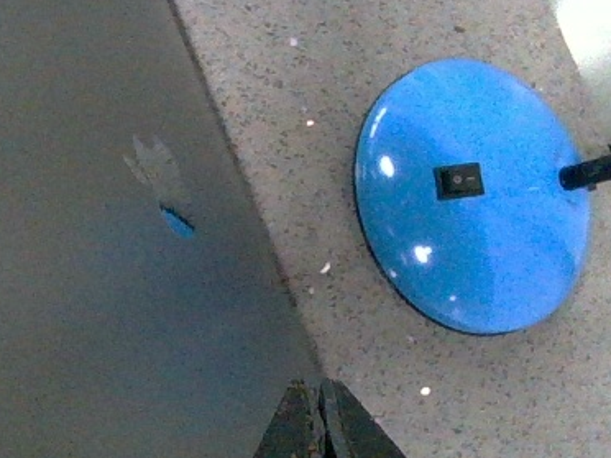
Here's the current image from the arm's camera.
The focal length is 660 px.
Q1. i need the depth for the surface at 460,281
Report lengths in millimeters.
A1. About 306 millimeters from the camera.

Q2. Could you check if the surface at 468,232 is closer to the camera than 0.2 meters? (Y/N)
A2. N

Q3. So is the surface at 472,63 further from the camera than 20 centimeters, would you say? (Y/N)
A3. Y

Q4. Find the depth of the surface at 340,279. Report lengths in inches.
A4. It's 11.6 inches away.

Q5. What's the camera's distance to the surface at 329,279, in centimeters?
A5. Around 29.3 centimeters.

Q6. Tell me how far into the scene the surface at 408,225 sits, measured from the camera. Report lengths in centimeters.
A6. Estimated at 29.9 centimeters.

